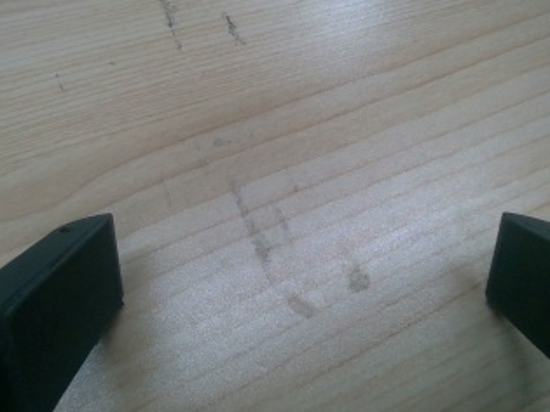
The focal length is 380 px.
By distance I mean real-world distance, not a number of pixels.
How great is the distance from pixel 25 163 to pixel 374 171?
11.4 cm

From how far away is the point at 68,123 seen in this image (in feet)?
0.422

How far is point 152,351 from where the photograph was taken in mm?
99

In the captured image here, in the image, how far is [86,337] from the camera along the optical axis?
0.073 meters

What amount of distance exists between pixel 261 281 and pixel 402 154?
64 mm

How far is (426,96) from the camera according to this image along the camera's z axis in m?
0.138

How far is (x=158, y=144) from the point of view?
0.126m

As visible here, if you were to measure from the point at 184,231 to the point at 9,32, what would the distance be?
110 millimetres

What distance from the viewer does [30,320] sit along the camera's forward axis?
0.057m

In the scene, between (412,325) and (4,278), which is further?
(412,325)

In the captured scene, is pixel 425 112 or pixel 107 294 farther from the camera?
pixel 425 112

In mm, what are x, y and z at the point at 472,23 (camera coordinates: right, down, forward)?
(80, -74, 154)

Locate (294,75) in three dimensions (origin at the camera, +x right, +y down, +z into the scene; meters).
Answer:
(0.007, -0.048, 0.140)

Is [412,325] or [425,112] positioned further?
[425,112]

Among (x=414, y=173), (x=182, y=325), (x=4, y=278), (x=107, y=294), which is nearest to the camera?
(x=4, y=278)

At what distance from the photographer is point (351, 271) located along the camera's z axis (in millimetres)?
110

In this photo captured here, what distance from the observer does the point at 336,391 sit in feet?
0.317

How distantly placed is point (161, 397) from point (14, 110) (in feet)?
0.358

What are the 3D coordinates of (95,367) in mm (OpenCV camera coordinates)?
(-45, 40, 92)

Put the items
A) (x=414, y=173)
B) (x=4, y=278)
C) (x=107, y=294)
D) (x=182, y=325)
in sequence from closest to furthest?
(x=4, y=278)
(x=107, y=294)
(x=182, y=325)
(x=414, y=173)

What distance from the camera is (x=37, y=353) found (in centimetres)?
5.9

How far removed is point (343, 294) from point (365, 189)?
3.5 cm

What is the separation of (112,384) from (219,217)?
2.09 inches
